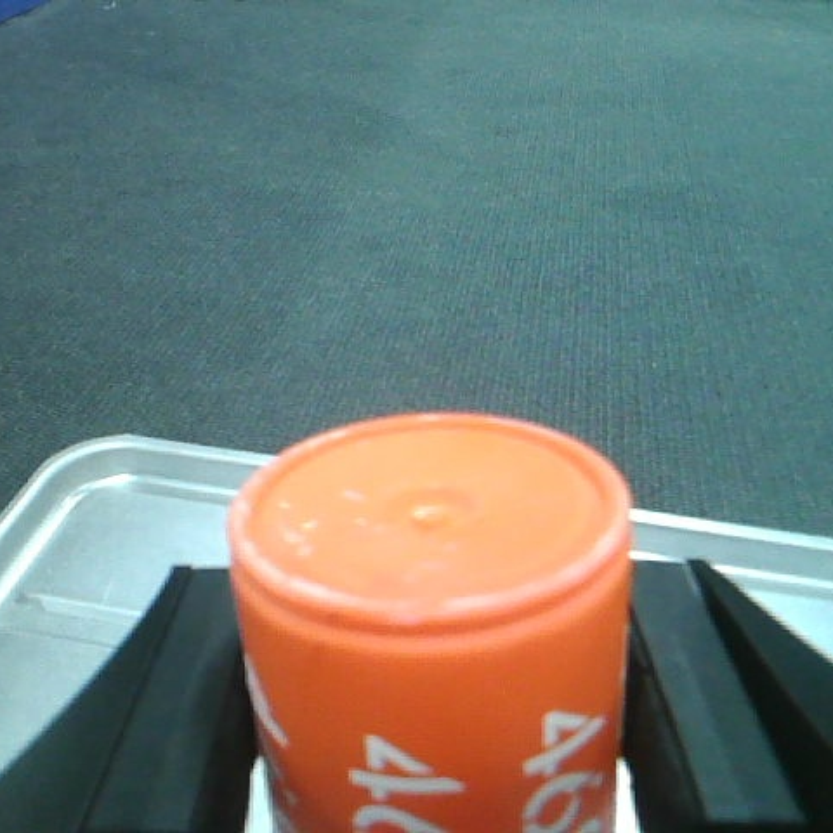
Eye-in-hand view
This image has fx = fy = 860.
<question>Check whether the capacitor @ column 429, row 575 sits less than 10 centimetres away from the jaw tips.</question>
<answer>Yes</answer>
